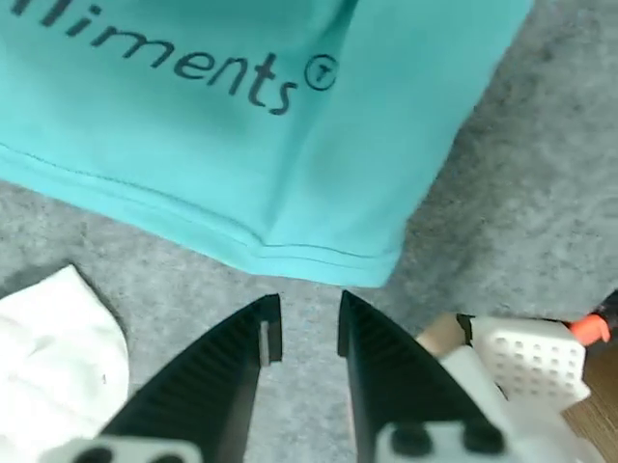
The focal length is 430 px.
(1) How far is point column 417, row 265 from me, looking through this camera? Give it in centimetres.
Solution: 20.0
(2) Depth of point column 294, row 296 from the viewer? Give it in centimetres.
Solution: 20.0
(3) How far does point column 186, row 288 lie from the point of view of this shot? Give it in centimetres.
Solution: 19.0
(4) Measure how much further back point column 52, row 312 is relative to point column 245, row 347. Give it in centimetres.
Solution: 6.9
(5) Less than 24 cm from the camera: is that where point column 121, row 126 is?
Solution: Yes.
(6) Report the depth value at point column 14, row 279. Give it in centimetres.
Solution: 17.6
(7) Work out how far point column 14, row 279 is from point column 121, row 126. Give it in centimetres.
Solution: 8.4
